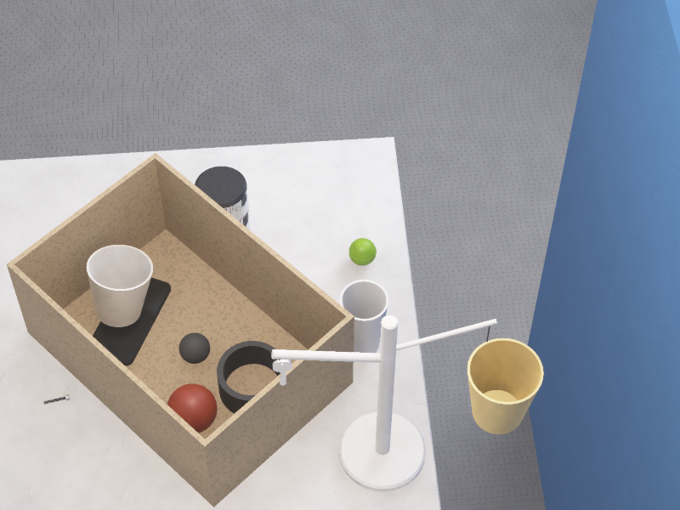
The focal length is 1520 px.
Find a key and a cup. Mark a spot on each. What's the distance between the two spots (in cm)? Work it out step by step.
Key: pixel (282, 368), depth ≈ 180.7 cm
Cup: pixel (119, 283), depth ≈ 213.4 cm
Gap across the image ≈ 25.9 cm
Depth gap = 213.4 − 180.7 = 32.7 cm
Distance = √(gap across the image² + depth gap²) = √(25.9² + 32.7²) = 41.7 cm
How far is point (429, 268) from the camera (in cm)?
311.7
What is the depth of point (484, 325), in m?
1.77
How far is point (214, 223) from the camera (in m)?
2.08
